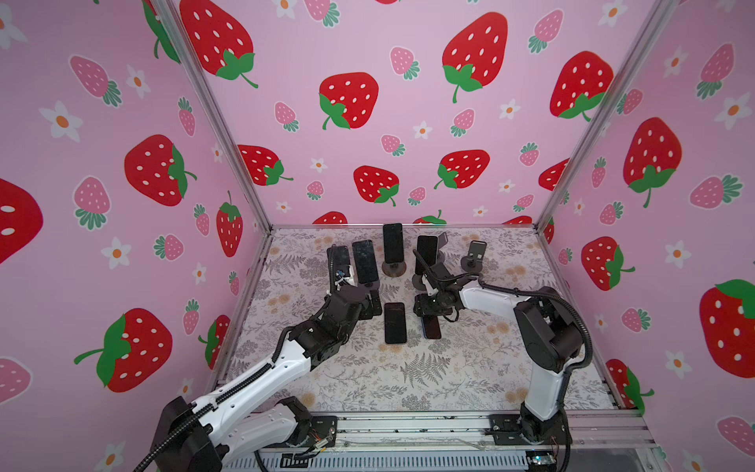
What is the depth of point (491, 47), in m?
0.777
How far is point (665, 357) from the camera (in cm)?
69.9
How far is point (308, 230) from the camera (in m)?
1.220
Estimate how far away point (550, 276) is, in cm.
108.2
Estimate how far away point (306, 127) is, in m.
0.941
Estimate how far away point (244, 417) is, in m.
0.451
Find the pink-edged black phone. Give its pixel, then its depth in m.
(395, 326), 0.936 m
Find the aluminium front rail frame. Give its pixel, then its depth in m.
(479, 430), 0.770 m
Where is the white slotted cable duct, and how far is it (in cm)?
(515, 461), 71.7 cm
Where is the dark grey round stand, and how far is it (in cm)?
(472, 262), 109.5 cm
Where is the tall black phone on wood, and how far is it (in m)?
(393, 246), 1.008 m
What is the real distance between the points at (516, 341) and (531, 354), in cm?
41.2
